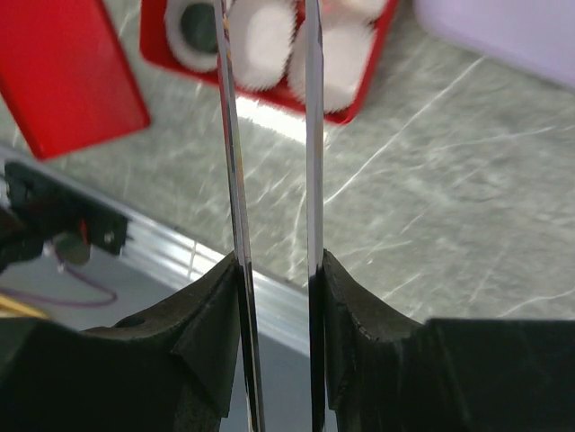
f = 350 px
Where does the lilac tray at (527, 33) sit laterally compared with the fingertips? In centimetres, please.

18.4 to the right

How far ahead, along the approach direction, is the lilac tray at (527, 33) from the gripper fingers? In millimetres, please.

200

